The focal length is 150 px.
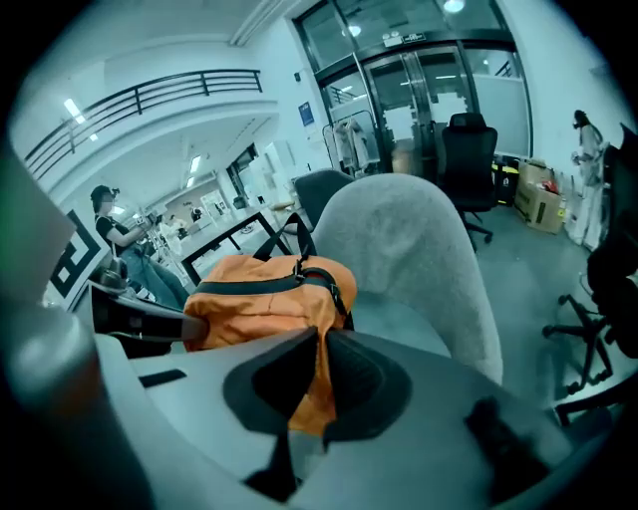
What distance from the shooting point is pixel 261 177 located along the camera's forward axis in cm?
346.0

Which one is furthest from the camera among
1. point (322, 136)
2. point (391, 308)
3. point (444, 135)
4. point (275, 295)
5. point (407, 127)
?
point (322, 136)

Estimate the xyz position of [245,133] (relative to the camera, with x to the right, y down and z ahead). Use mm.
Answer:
(-2194, -3433, 3273)

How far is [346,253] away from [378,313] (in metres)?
0.158

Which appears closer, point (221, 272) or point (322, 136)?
point (221, 272)

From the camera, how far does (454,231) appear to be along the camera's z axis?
17.5 cm

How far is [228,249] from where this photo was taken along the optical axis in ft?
9.348

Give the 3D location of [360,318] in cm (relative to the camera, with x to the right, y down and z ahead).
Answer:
(8.5, 14.6, 33.1)

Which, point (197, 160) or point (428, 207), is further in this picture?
point (197, 160)

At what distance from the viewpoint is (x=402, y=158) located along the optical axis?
2185mm

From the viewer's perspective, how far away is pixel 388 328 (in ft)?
0.953

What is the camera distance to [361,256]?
1.108 ft

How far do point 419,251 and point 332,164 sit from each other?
3.101 m

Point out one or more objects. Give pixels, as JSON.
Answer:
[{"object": "bag", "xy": [263, 300]}]

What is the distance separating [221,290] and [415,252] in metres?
0.293

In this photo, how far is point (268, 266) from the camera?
152 mm

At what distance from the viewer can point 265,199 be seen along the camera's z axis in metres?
4.003

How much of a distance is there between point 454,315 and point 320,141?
3.338m
